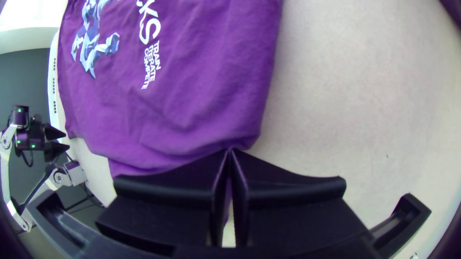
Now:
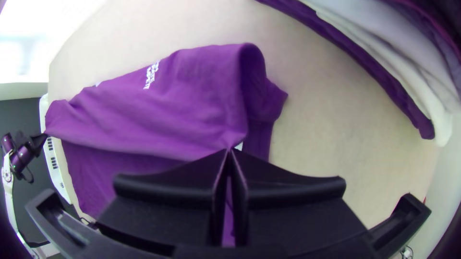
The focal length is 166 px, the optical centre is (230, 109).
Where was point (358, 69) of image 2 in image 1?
out of view
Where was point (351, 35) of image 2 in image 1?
out of view
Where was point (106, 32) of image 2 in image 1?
out of view
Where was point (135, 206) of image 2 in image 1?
on the gripper
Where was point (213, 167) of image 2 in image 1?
on the gripper
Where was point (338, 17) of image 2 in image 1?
out of view
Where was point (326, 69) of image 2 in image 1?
out of view
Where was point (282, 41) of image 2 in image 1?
out of view
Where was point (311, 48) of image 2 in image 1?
out of view
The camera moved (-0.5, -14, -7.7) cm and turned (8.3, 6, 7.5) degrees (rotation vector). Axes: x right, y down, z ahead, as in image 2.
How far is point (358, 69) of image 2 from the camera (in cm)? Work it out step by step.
In image 1: out of view, so can't triangulate
Estimated depth ≈ 14.7 cm
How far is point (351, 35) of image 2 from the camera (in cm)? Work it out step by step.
In image 1: out of view, so can't triangulate
Estimated depth ≈ 10.9 cm
